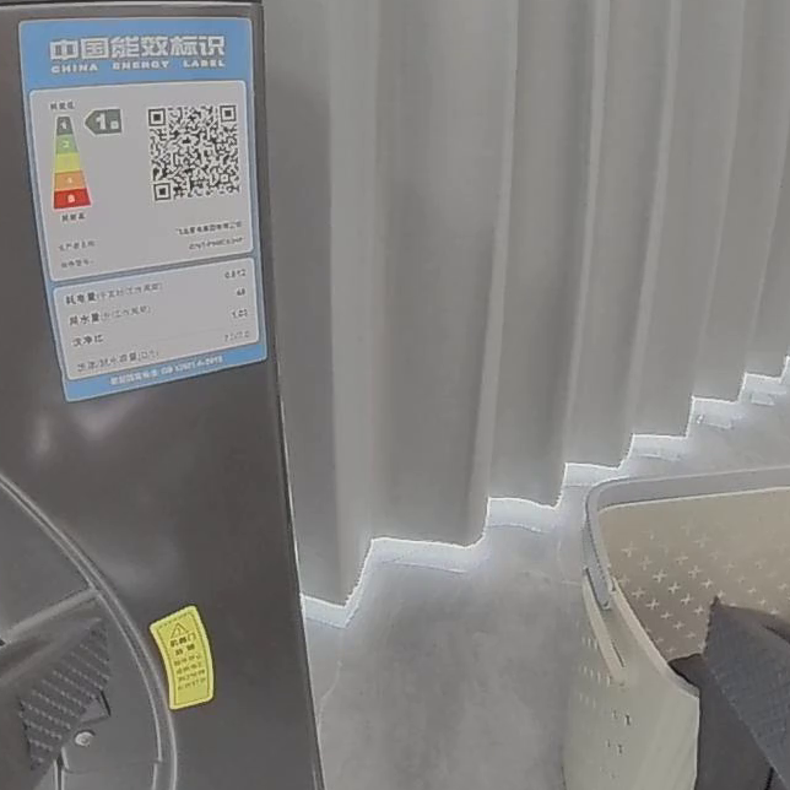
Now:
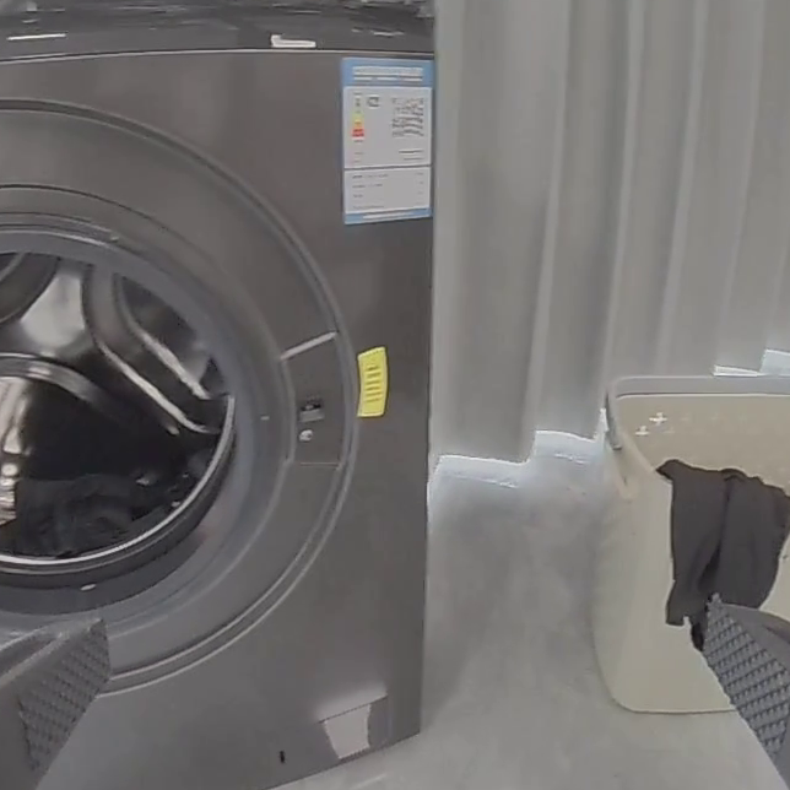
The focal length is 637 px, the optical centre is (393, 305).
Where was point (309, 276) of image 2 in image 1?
[22, 507]
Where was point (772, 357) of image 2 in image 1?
[750, 383]
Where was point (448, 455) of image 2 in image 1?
[380, 538]
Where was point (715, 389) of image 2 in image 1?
[717, 477]
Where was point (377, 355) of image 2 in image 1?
[185, 619]
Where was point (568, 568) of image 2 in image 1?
[533, 692]
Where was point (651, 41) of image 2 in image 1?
[617, 24]
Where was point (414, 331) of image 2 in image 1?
[257, 568]
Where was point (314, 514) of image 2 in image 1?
out of view
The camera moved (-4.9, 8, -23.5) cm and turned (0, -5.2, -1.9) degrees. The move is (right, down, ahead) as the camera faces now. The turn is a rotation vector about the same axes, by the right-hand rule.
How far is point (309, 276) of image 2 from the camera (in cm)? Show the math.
In image 1: (22, 507)
Lens distortion: too large to triangulate
Depth ≈ 42.6 cm
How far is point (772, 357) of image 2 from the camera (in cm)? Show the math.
In image 1: (750, 383)
Lens distortion: too large to triangulate
Depth ≈ 161.6 cm
